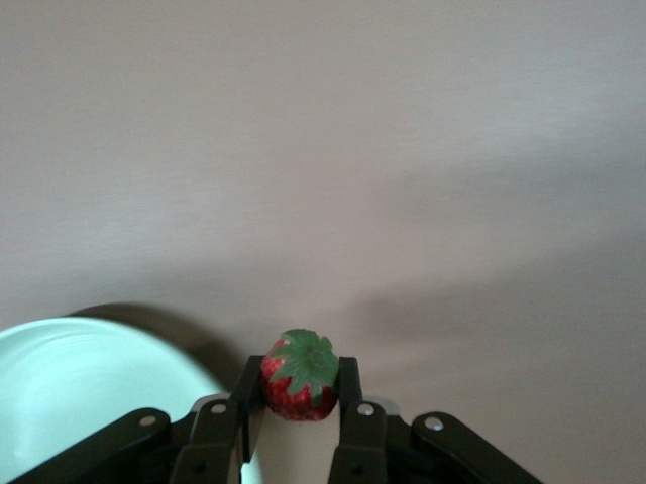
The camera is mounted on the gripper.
The small red strawberry has a width of 1.1 inches.
Between the plate and the small red strawberry, the object deeper in the scene is the plate.
In the real scene, the plate @ (77, 378) and the small red strawberry @ (300, 378) are separated by 6.9 inches, point to point.
